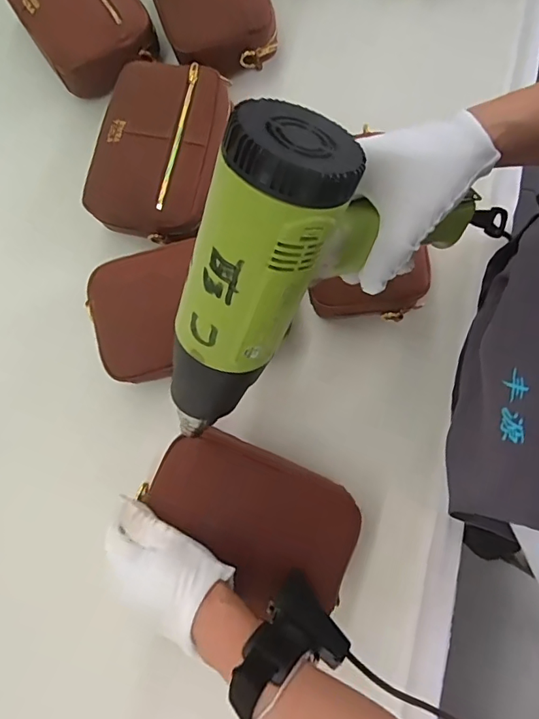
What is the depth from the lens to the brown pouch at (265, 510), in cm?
44.4
